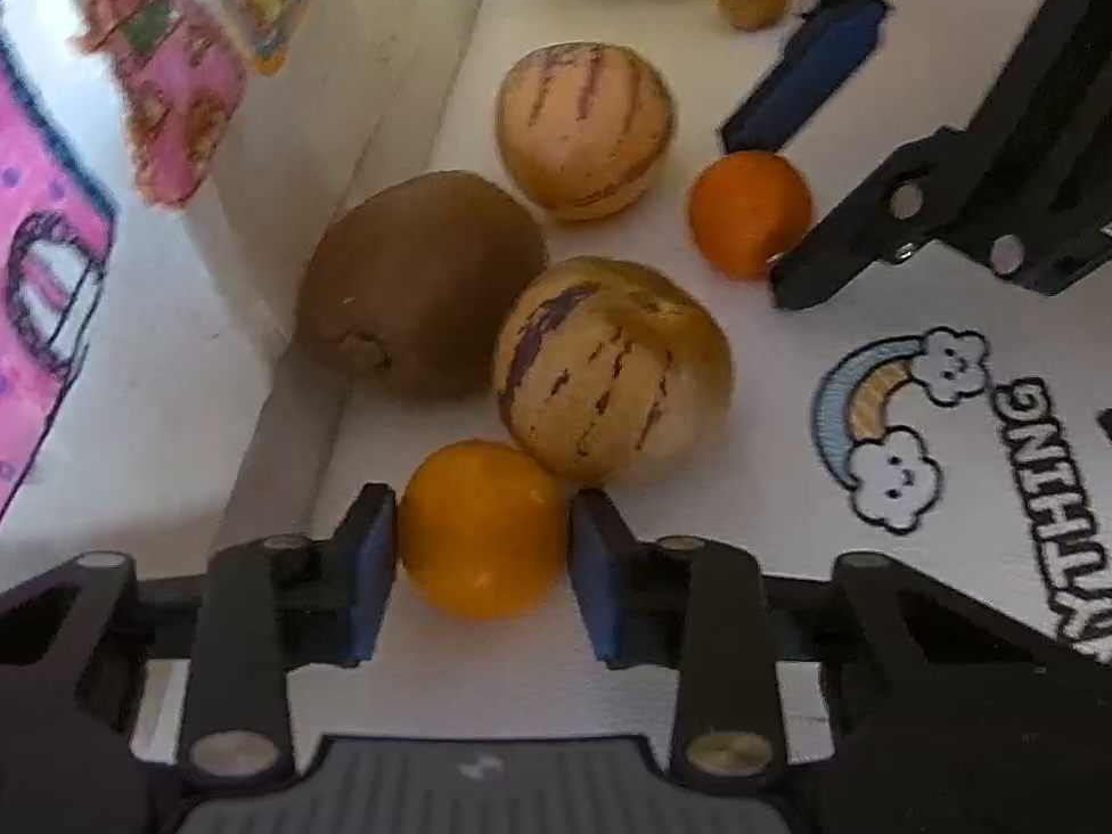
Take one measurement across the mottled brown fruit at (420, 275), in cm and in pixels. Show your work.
Actual size ≈ 5.8 cm
Edge pixels: (365, 383), (473, 175)
Apparent size = √((473 − 365)² + (383 − 175)²) = 234 px
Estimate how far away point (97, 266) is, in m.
0.136
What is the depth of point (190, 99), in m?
0.163
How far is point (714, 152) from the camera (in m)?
0.254
